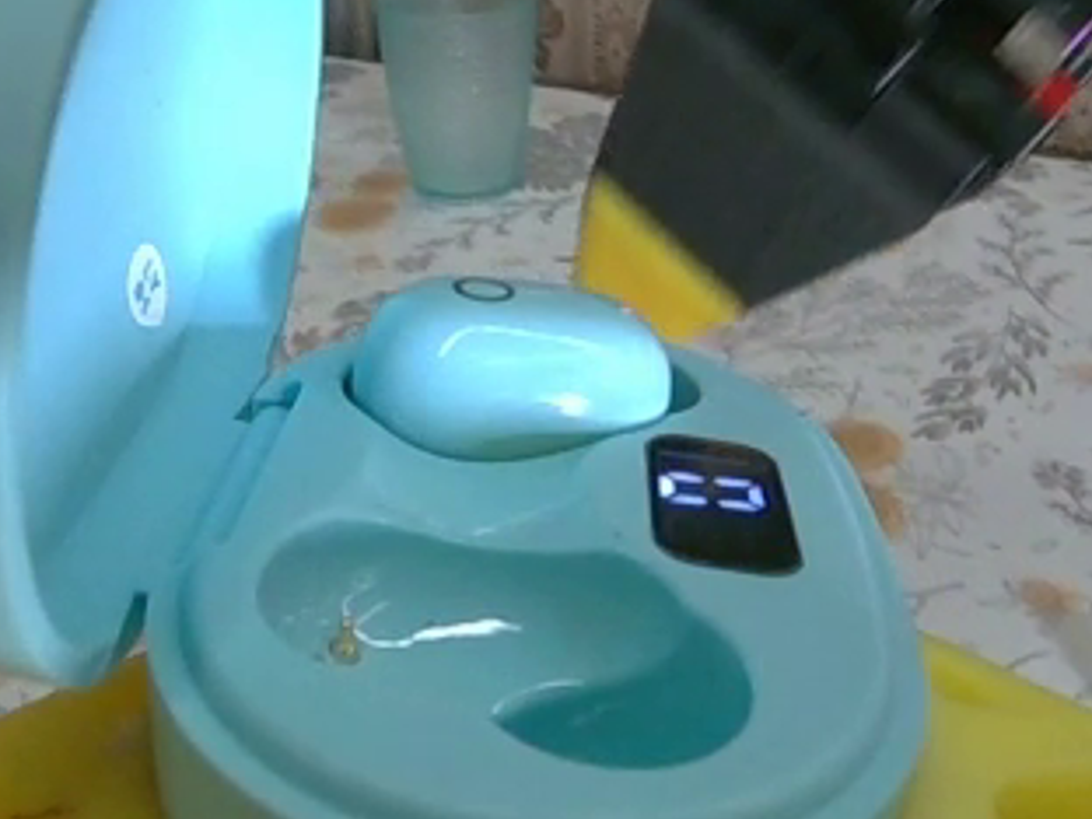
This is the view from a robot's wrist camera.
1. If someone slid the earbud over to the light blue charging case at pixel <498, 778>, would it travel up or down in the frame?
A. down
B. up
A
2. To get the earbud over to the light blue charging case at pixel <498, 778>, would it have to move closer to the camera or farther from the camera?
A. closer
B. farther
A
